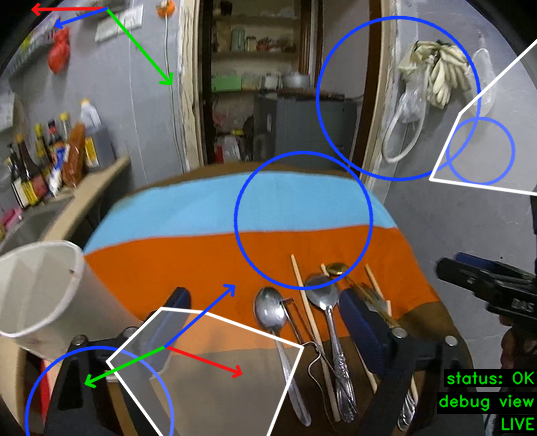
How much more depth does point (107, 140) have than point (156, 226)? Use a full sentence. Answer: From the viewpoint, point (107, 140) is farther than point (156, 226) by approximately 0.182 m.
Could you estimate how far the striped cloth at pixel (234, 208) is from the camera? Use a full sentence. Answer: The depth of the striped cloth at pixel (234, 208) is 0.311 m.
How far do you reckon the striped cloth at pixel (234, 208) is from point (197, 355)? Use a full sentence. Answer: The segment joining the striped cloth at pixel (234, 208) and point (197, 355) has a length of 0.214 m.
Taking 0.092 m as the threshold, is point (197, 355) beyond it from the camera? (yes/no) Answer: Yes
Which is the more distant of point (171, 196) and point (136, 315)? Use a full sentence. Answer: Of the pair point (171, 196) and point (136, 315), the one farther out is point (171, 196).
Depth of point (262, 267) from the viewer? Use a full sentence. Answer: Along the camera's viewing axis, point (262, 267) is 0.237 m out.
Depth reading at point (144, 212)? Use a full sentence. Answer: The distance from the camera to point (144, 212) is 0.302 m.
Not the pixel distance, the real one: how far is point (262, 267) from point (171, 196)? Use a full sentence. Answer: Between point (262, 267) and point (171, 196), the distance is 0.215 m.
